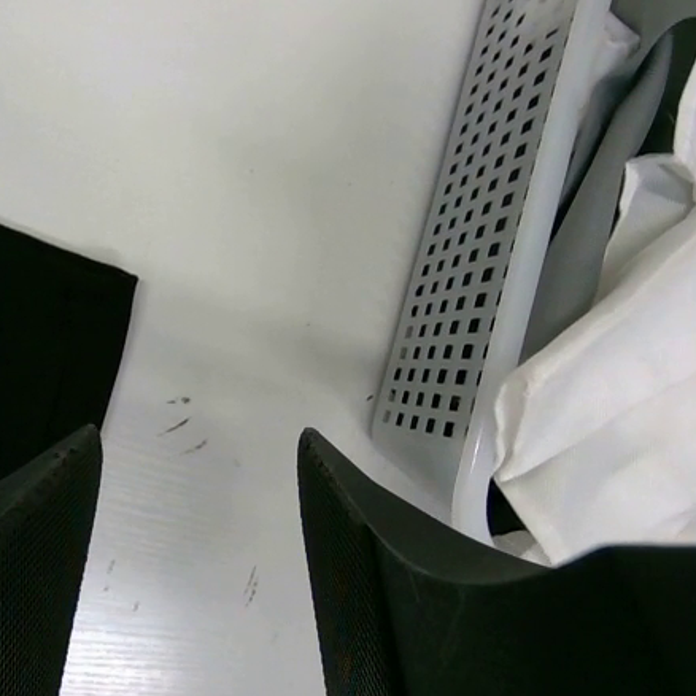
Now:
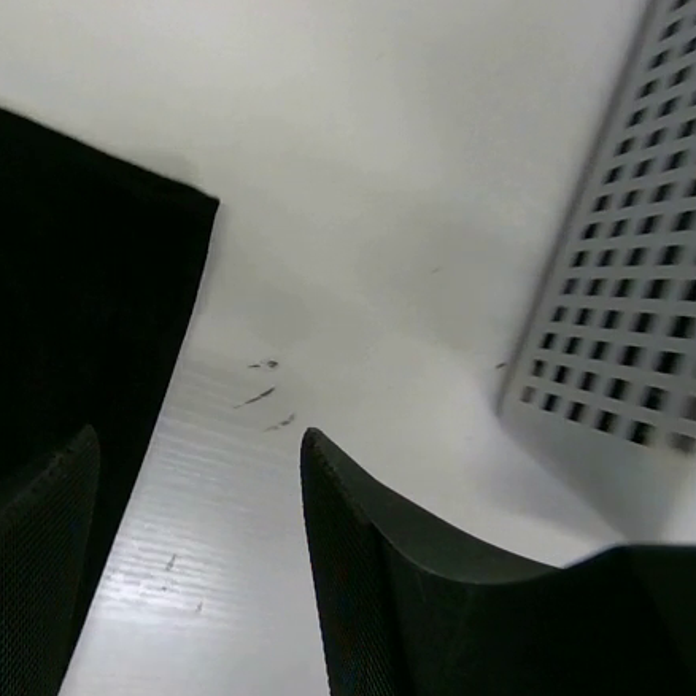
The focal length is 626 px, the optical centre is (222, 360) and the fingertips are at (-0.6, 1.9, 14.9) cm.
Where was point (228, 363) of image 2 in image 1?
[150, 400]
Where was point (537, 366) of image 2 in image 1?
[392, 393]
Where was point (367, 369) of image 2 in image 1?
[262, 402]
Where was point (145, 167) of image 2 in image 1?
[80, 254]
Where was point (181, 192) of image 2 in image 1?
[109, 271]
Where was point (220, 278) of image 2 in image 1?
[140, 336]
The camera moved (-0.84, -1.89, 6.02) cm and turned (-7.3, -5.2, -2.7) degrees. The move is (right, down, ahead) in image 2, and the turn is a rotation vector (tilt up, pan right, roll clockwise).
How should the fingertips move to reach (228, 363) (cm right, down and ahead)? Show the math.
Same point in image 1: (150, 400)
Lens distortion: small
Without the rotation = (150, 400) rotated by (7.3, 5.2, 2.7) degrees = (207, 318)
Parallax in y = 318 - 363 = -45 px
Pixels from centre = 318 - 360 = -42 px
Depth = (focal length × move down - pixels from centre × move ahead) / parallax = (626 × (-1.89) - (-42) × 6.02) / (-45) = (-1183.14 - (-252.84)) / (-45) = -930.3 / (-45) = 20.7 cm
Right of the camera = (x - centre x) × depth / focal length = (228 - 222) × 20.7 / 626 = 0.2 cm
Down from the camera = (y - centre y) × depth / focal length = (363 - 360) × 20.7 / 626 = 0.1 cm
Offset = (right, down, depth) - fingertips = (0.2, 0.1, 20.7) - (-0.6, 1.9, 14.9) = (0.8, -1.8, 5.8) cm
Would closing now pinch that exact spot? no
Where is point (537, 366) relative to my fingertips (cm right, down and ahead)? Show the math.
Same point in image 1: (392, 393)
Lens distortion: small
Without the rotation = (392, 393) rotated by (7.3, 5.2, 2.7) degrees = (455, 322)
Parallax in x = 455 - 537 = -82 px
Pixels from centre = 455 - 222 = 233 px
Depth = (focal length × move right - pixels from centre × move ahead) / parallax = (626 × (-0.84) - 233 × 6.02) / (-82) = (-525.84 - 1402.66) / (-82) = -1928.5 / (-82) = 23.5 cm
Right of the camera ≈ 12.0 cm
Down from the camera ≈ 0.2 cm
Offset = (right, down, depth) - fingertips = (12.0, 0.2, 23.5) - (-0.6, 1.9, 14.9) = (12.6, -1.7, 8.6) cm
Would closing now pinch that exact spot? no
